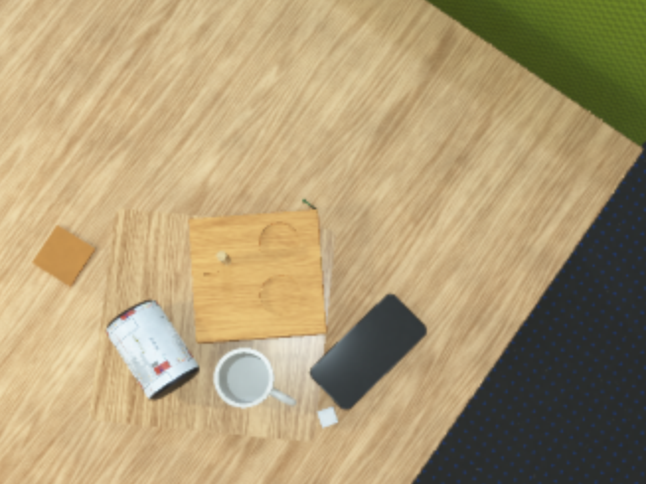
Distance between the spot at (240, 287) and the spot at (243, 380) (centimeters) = 12
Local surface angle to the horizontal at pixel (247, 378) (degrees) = 0
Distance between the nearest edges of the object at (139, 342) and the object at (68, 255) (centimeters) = 9
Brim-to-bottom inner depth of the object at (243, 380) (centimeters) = 6
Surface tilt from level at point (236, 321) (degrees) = 0
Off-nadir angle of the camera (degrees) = 10
